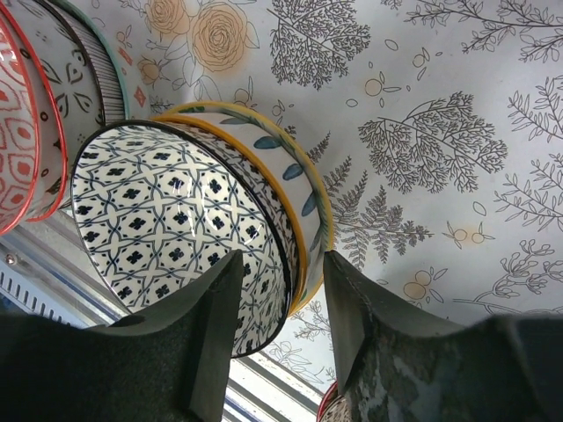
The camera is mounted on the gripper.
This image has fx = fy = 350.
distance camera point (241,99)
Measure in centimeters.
21.4 cm

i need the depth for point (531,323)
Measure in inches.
1.3 in

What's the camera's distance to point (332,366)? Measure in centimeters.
24.1 cm

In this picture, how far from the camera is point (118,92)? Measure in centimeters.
17.4 cm

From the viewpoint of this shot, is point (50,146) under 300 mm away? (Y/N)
Y

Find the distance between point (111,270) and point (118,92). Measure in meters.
0.092 m

